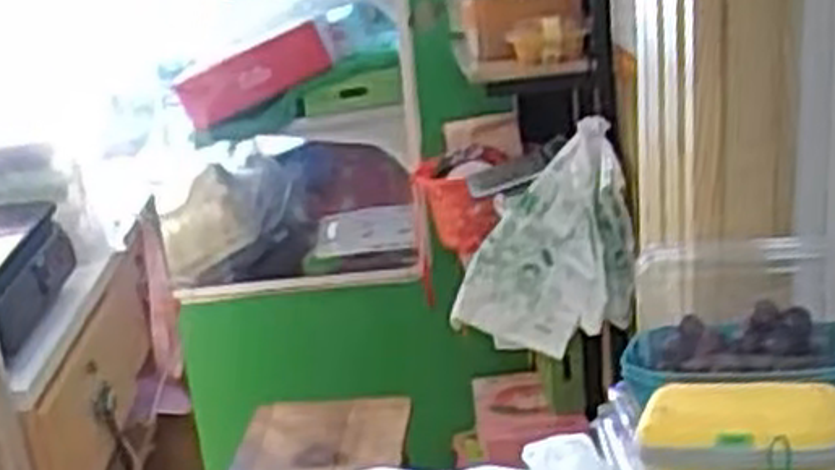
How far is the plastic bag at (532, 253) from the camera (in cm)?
195.2
